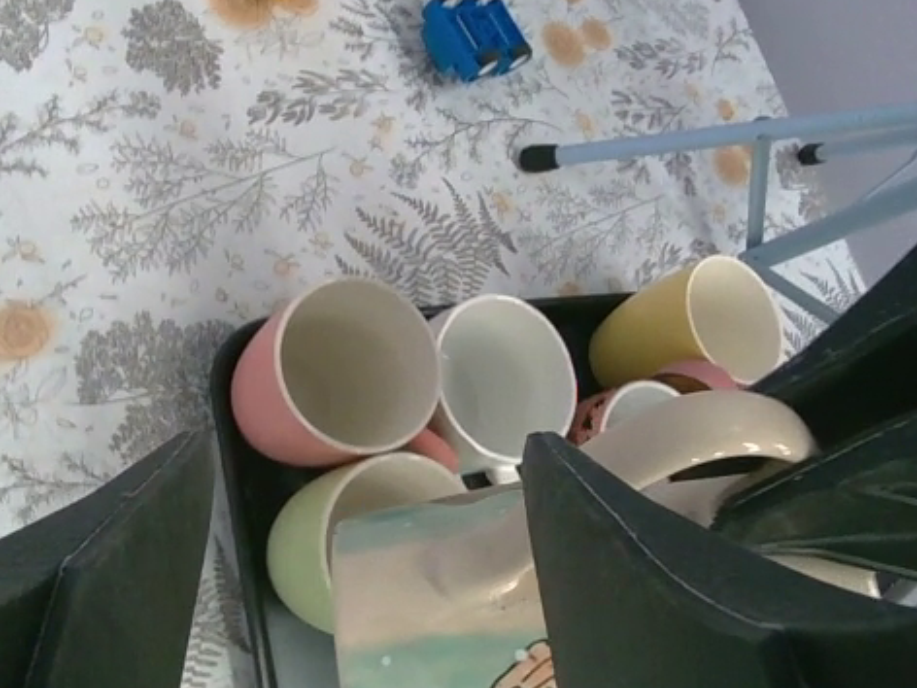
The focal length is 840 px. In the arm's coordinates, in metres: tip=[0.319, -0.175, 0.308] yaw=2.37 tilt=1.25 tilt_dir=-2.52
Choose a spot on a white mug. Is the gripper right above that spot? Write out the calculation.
White mug: at (504, 354)
Spot straight below the gripper: (97, 552)
Gap right in the picture ≈ 0.206 m
Gap up in the picture ≈ 0.114 m
Picture right, in the arm's axes = (cos(yaw), sin(yaw)) = (cos(2.37), sin(2.37)) = (-0.717, 0.697)
Picture up, in the arm's axes = (-sin(yaw), cos(yaw)) = (-0.697, -0.717)
Move = gap right × picture right + gap up × picture up = 0.206 × (-0.717, 0.697) + 0.114 × (-0.697, -0.717) = (-0.227, 0.062) m
New position = tip + move = (0.319, -0.175) + (-0.227, 0.062) = (0.092, -0.113) m
Length of the move = √((-0.227)² + 0.062²) = 0.235 m
Lined up (within 0.02 m)? 0.235 ≥ 0.02, so no
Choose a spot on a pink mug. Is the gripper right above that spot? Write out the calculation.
Pink mug: at (337, 381)
Spot straight below the gripper: (97, 552)
Gap right in the picture ≈ 0.109 m
Gap up in the picture ≈ 0.091 m
Picture right, in the arm's axes = (cos(yaw), sin(yaw)) = (cos(2.37), sin(2.37)) = (-0.717, 0.697)
Picture up, in the arm's axes = (-sin(yaw), cos(yaw)) = (-0.697, -0.717)
Move = gap right × picture right + gap up × picture up = 0.109 × (-0.717, 0.697) + 0.091 × (-0.697, -0.717) = (-0.142, 0.011) m
New position = tip + move = (0.319, -0.175) + (-0.142, 0.011) = (0.177, -0.164) m
Length of the move = √((-0.142)² + 0.011²) = 0.142 m
Lined up (within 0.02 m)? 0.142 ≥ 0.02, so no
